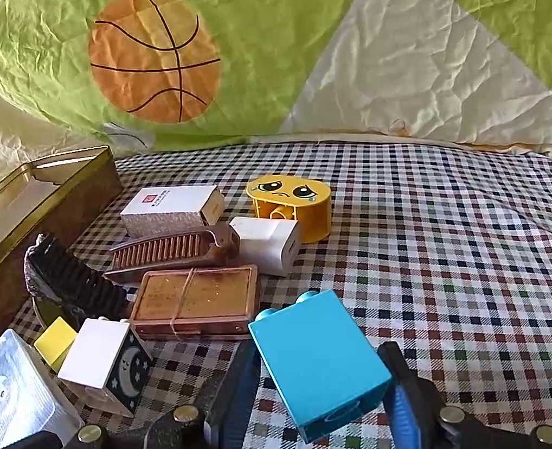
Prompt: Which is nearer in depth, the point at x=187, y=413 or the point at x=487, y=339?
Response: The point at x=187, y=413.

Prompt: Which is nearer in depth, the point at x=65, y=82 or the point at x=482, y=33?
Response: The point at x=482, y=33.

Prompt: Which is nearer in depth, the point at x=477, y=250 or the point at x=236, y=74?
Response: The point at x=477, y=250.

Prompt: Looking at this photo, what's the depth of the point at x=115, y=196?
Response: About 33.7 cm.

